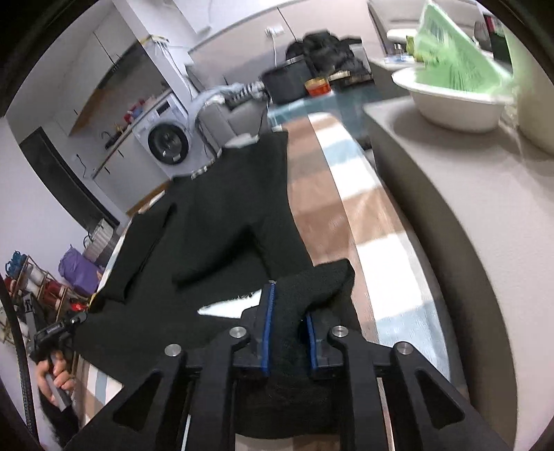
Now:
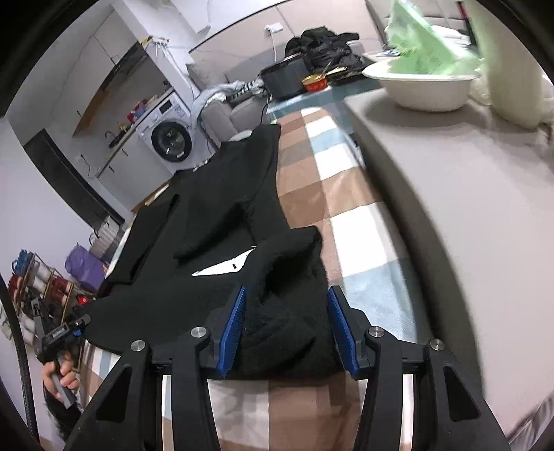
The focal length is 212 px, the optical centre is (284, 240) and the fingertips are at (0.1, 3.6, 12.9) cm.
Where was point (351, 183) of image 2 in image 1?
[376, 205]
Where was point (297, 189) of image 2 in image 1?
[314, 209]
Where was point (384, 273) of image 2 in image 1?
[419, 316]
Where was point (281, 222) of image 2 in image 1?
[299, 248]
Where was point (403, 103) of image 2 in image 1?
[434, 120]
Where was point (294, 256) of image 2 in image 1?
[326, 298]
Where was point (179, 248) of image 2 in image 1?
[178, 268]
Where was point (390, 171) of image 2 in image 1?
[425, 195]
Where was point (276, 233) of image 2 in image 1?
[301, 268]
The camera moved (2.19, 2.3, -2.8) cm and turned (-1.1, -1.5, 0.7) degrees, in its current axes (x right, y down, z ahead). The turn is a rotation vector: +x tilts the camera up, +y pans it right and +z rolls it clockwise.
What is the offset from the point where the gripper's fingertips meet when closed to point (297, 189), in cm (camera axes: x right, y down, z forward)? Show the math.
Same point in image 1: (314, 209)
Lens distortion: small
Corrected for the turn = (314, 209) rotated by (1.1, 1.5, -0.7) degrees = (319, 204)
Parallax in x = 319 - 297 = 22 px
Pixels from centre = 319 - 284 = 35 px
Depth = (focal length * move right - pixels from centre * move ahead) / parallax = (212 * 2.19 - 35 * (-2.8)) / 22 = (464.28 - (-98)) / 22 = 562.28 / 22 = 25.6 cm
Right of the camera ≈ 1.5 cm
Down from the camera ≈ -6.3 cm
From the fingertips = (right, down, depth) - fingertips = (1.5, -6.3, 25.6) - (0.1, 3.6, 12.9) = (1.4, -9.9, 12.7) cm
Is that point where the fingertips would close? no
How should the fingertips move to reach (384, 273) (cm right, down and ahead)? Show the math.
Same point in image 1: (419, 316)
Lens distortion: too large to triangulate
Depth ≈ 14.3 cm
Right of the camera ≈ 7.3 cm
Down from the camera ≈ 2.4 cm
From the fingertips = (right, down, depth) - fingertips = (7.3, 2.4, 14.3) - (0.1, 3.6, 12.9) = (7.2, -1.2, 1.4) cm
Is that point where the fingertips would close? no
